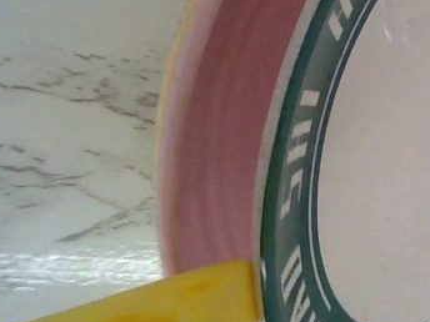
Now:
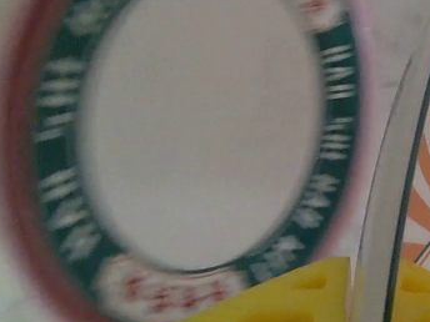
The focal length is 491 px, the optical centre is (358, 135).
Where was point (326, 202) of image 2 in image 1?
out of view
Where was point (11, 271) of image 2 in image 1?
hidden
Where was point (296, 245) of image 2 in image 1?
out of view
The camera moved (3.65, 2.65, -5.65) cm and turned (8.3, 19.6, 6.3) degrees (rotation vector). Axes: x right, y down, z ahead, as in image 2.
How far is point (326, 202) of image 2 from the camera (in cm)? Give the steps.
Same point in image 1: out of view, so can't triangulate
Estimated depth ≈ 27.6 cm
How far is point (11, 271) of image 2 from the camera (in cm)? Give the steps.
Same point in image 1: hidden, so can't triangulate
Estimated depth ≈ 17.1 cm
